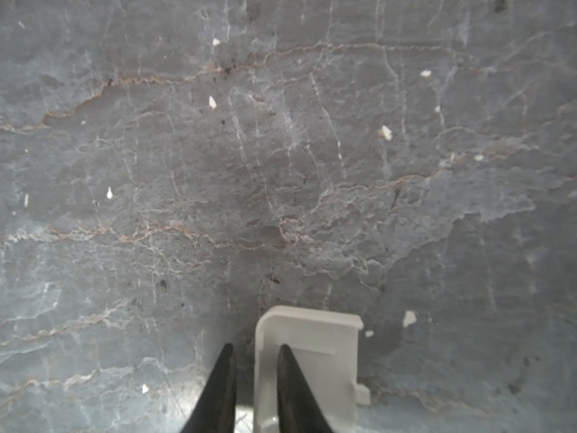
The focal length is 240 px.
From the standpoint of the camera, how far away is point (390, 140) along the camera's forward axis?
0.10m

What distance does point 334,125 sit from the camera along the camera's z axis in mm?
103

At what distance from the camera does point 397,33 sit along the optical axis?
105mm

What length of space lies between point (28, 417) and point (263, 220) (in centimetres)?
13.3

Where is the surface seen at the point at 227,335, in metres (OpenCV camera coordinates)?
(-0.026, 0.047, 0.098)

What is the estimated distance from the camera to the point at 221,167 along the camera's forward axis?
3.93 inches

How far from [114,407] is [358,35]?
7.05 inches

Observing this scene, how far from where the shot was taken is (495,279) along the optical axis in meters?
0.10

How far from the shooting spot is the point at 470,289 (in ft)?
0.34

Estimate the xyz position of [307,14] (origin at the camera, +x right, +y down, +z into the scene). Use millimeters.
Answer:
(7, -79, 103)

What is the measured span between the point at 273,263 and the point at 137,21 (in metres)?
0.12

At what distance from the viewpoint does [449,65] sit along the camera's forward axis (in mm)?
106

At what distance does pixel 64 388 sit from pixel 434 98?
19.3cm

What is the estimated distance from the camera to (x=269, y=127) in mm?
101
